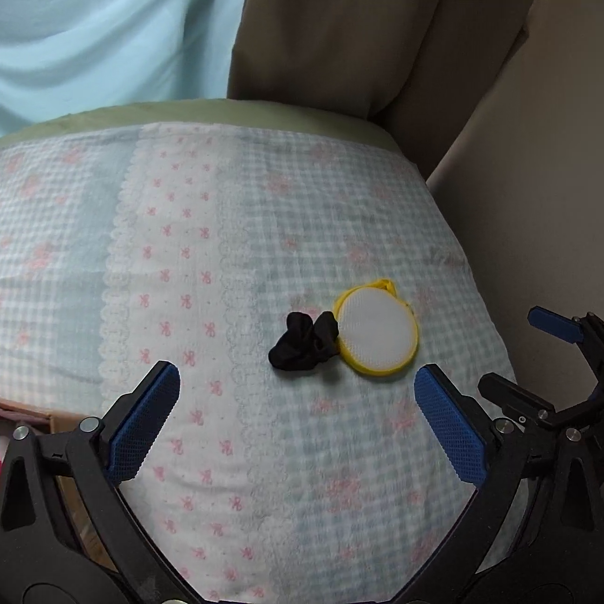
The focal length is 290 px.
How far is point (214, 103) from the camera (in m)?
0.482
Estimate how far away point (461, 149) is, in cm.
58.0
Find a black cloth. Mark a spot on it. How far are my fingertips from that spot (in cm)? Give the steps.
Where the fingertips would meet: pixel (298, 359), depth: about 13.1 cm
Black cloth: pixel (307, 344), depth: about 27.4 cm
Forward = object depth - fingertip depth = 27.4 - 13.1 = 14.3 cm
Right of the fingertips: about 0.8 cm
Down from the fingertips: about 2.4 cm
Total distance = sqrt(forward^2 + right^2 + down^2) = sqrt(14.3^2 + 0.8^2 + 2.4^2) = 14.5 cm
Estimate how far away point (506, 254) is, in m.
0.504
